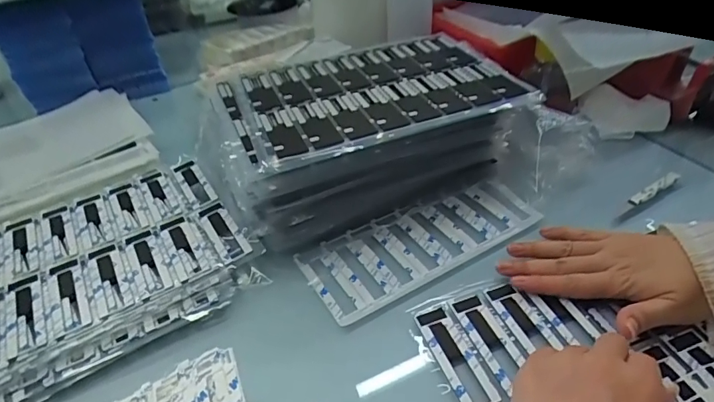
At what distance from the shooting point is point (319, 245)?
44.3cm

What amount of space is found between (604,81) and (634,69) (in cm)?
3.7

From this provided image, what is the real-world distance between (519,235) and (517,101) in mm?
129

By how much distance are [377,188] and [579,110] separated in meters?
0.31

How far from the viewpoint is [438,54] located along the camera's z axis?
1.774ft

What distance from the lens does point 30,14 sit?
0.61 metres

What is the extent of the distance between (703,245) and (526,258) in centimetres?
12.9

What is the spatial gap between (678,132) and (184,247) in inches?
22.85

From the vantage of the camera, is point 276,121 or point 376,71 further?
point 376,71

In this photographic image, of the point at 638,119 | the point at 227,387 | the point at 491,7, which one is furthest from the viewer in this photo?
the point at 491,7

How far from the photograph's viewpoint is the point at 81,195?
20.15 inches

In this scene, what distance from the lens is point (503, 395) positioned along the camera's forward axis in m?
0.32

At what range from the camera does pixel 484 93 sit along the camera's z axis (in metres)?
0.45

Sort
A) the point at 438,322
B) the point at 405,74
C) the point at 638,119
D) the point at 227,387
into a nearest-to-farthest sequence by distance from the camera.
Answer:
the point at 227,387 → the point at 438,322 → the point at 405,74 → the point at 638,119

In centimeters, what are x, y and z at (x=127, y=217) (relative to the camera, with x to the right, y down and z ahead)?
(-23.1, 1.7, 46.4)

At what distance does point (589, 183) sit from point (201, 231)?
1.360 ft

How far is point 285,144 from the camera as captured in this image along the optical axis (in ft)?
1.34

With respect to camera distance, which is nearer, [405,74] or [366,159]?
[366,159]

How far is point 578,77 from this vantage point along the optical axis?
54.5cm

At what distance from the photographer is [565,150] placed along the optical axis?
0.49 metres

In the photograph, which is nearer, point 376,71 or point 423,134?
point 423,134

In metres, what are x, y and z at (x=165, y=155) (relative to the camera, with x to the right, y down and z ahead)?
(-0.234, -0.056, 0.562)

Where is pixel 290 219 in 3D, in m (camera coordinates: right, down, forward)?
(-0.060, 0.017, 0.420)
